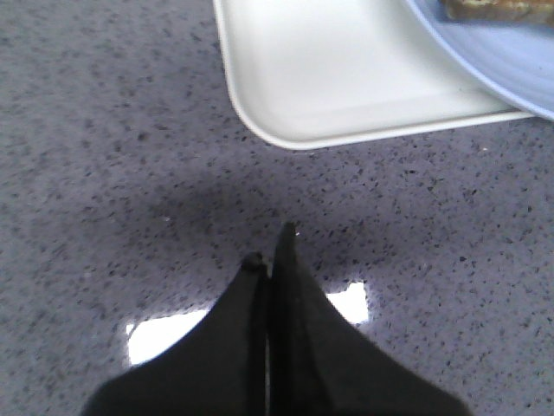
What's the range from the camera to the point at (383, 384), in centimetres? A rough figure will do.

~6 centimetres

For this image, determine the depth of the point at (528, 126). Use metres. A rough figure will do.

~0.22 metres

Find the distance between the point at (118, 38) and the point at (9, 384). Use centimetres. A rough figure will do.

~18 centimetres

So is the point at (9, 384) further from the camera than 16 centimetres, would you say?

Yes

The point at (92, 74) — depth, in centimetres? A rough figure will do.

~22 centimetres

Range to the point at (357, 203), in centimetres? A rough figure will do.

~22 centimetres

